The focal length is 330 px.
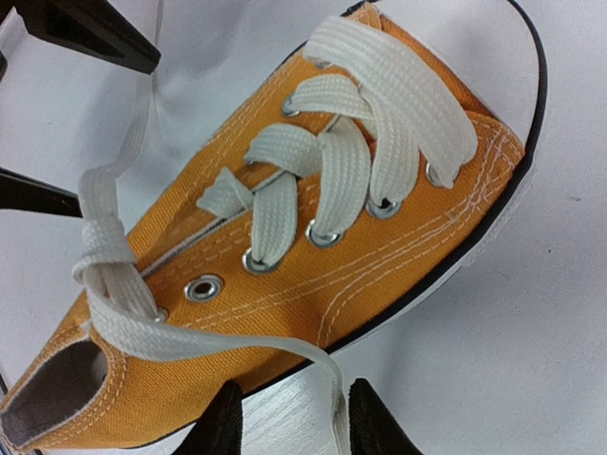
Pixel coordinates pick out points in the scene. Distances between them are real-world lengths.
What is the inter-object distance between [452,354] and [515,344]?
25mm

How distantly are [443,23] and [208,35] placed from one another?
0.383 ft

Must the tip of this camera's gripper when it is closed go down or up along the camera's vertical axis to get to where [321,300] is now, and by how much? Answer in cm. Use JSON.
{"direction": "up", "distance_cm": 3.3}

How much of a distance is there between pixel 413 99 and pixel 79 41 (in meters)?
0.14

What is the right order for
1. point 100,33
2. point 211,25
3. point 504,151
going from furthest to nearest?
point 211,25, point 100,33, point 504,151

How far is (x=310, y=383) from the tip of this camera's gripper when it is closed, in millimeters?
26

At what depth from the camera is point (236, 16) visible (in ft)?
0.47

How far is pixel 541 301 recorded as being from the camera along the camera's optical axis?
0.10m

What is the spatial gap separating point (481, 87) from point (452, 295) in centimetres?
8.2

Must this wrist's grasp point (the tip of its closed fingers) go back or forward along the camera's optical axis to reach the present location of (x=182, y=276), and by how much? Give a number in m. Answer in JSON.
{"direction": "back", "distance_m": 0.021}

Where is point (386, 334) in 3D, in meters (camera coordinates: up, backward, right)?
(-0.038, -0.112, 0.033)

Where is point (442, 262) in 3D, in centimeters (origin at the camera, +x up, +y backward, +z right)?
(-0.9, -8.2, 3.9)

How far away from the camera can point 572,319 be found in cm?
9.1

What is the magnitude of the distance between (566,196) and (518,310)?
0.157ft

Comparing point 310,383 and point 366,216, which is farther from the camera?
point 310,383

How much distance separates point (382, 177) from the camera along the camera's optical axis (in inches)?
2.76

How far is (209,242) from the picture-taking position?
7.1 cm

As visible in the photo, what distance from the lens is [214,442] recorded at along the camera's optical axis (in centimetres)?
6.2

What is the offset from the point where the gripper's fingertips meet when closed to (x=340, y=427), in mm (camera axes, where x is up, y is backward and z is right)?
(-26, -16, 15)

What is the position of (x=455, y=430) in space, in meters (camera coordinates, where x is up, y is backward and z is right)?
(-0.078, -0.100, 0.062)

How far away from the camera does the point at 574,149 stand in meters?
0.10

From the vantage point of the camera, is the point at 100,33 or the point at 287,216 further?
the point at 100,33

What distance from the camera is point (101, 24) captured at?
91 mm

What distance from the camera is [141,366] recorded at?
3.13 inches

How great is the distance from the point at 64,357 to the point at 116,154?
11.4 centimetres

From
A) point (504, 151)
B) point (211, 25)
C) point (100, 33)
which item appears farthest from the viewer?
point (211, 25)
